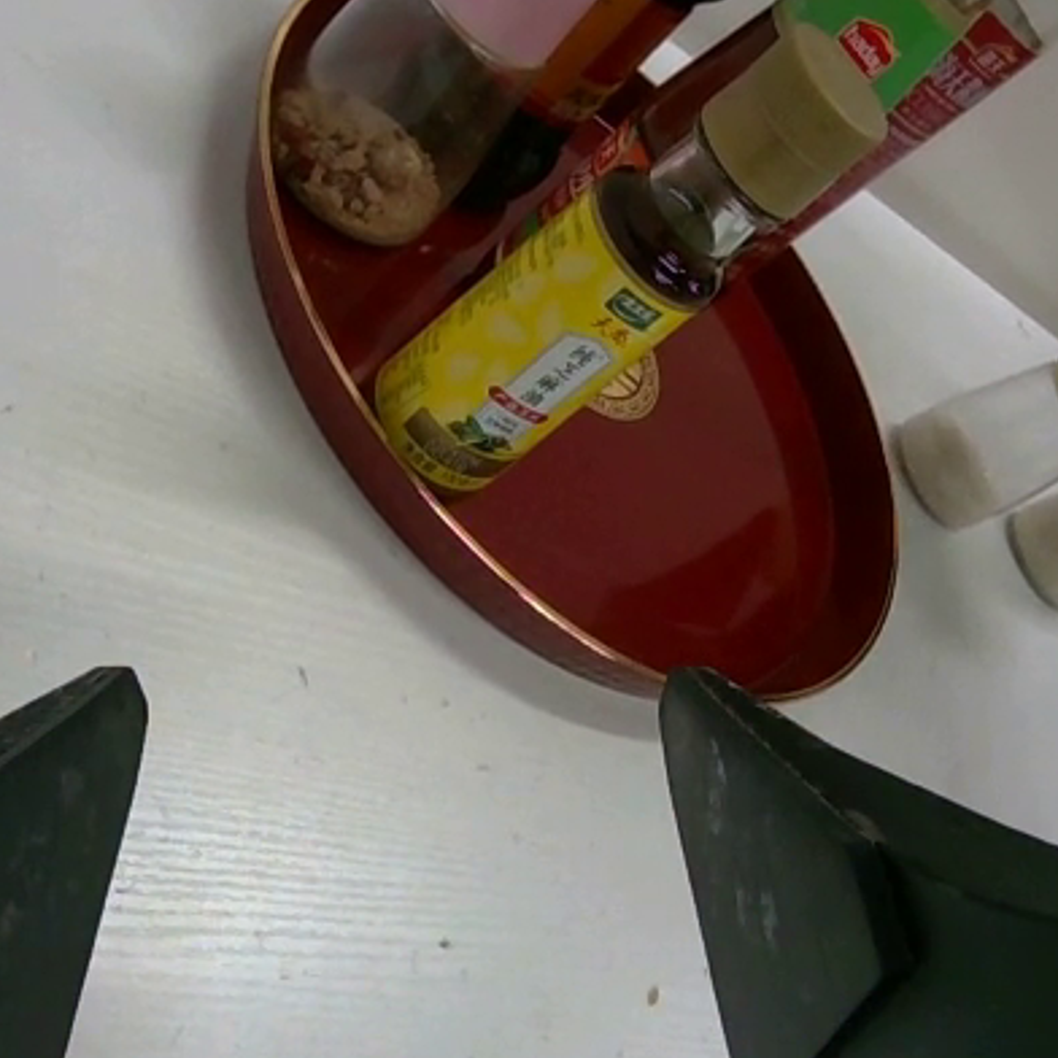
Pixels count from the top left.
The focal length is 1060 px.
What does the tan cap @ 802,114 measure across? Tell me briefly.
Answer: Just about 3.3 cm.
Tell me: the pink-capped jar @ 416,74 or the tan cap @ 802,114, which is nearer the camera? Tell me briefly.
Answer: The tan cap.
